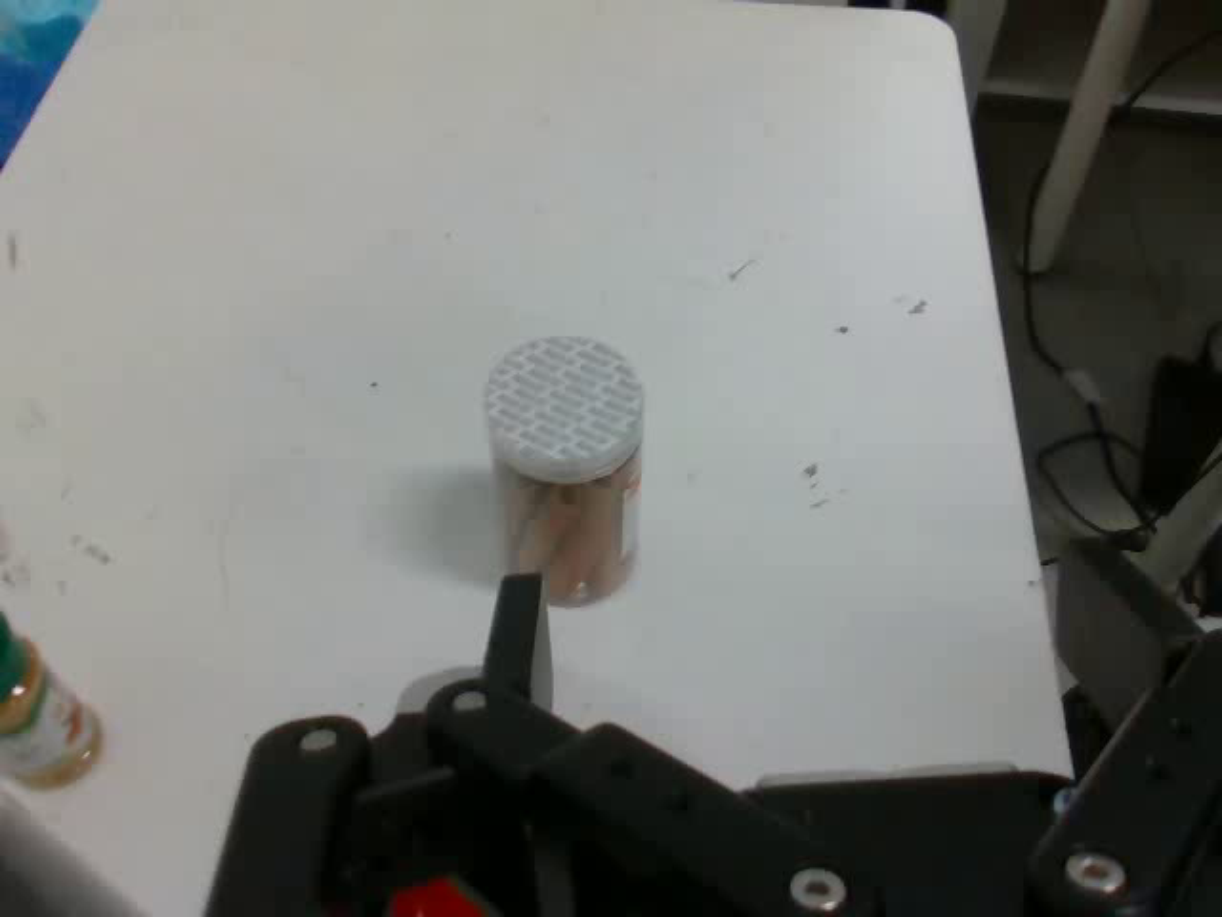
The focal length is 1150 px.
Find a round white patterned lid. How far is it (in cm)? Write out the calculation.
Position in the image: (562, 396)
Edge pixels: (485, 409), (642, 409)
Span in the image = 642 - 485 = 157 px
Actual span ≈ 6.1 cm
Distance from the camera = focal length * actual span / span in the image = 1150 * 6.1 / 157 = 44.7 cm
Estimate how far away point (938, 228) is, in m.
0.68
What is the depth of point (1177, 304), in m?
1.37
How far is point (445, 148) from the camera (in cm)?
71.4
